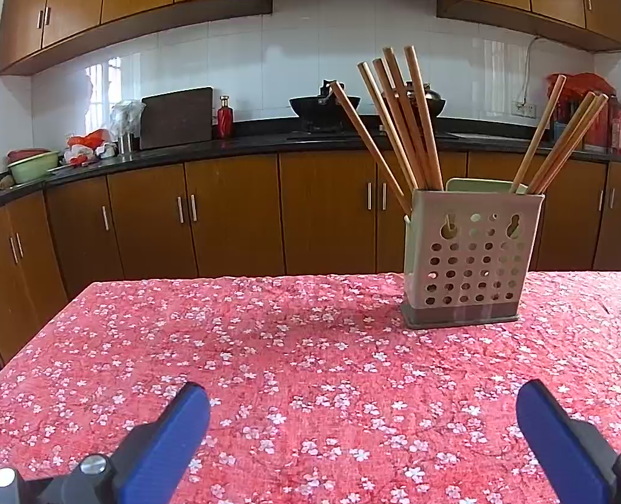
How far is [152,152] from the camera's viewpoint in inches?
62.65

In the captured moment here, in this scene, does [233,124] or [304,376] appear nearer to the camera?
[304,376]

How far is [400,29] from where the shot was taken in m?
1.730

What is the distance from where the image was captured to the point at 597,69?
1.677 meters

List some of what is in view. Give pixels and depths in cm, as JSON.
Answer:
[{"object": "beige perforated utensil holder", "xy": [466, 263], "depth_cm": 33.9}, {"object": "red floral cloth", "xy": [341, 432], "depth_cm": 24.0}, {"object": "wok", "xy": [323, 106], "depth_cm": 149.5}]

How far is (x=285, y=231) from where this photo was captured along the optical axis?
1.508 meters

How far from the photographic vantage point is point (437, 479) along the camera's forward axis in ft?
0.627

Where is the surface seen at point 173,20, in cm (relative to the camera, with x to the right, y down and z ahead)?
(-76.0, -121.6, 159.4)

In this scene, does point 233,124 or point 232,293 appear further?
point 233,124

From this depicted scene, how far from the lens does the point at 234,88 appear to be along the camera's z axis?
1.848m

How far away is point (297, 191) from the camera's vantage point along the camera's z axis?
1.455 m

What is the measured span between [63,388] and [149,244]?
1328 mm

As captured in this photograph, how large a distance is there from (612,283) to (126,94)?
2.308 m

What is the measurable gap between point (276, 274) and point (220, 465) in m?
1.358

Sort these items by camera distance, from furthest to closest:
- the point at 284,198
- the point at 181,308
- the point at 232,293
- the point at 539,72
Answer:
the point at 539,72
the point at 284,198
the point at 232,293
the point at 181,308

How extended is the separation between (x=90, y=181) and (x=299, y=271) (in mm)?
1033

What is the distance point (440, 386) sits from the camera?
27.8cm

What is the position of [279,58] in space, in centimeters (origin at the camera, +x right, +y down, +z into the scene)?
(-19.4, -103.2, 179.6)
